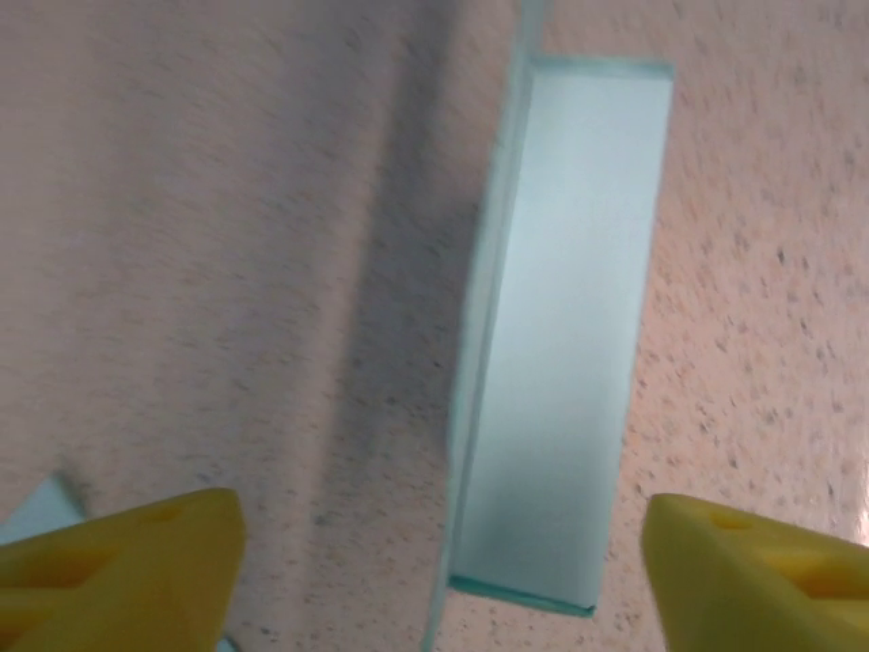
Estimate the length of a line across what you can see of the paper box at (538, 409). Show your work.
True size ≈ 14.9 cm
Opposite edges: (511, 602), (588, 60)
Size in pixels = √((588 − 511)² + (602 − 60)²) = 547 px
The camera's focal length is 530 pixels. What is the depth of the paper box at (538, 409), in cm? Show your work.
Distance = focal length × true size / size in pixels = 530 × 14.9 / 547 = 14.4 cm
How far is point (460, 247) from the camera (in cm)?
26.2
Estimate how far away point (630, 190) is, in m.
0.142
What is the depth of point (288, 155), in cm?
29.6
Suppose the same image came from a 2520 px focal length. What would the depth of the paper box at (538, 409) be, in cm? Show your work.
Distance = focal length × true size / size in pixels = 2520 × 14.9 / 547 = 68.6 cm
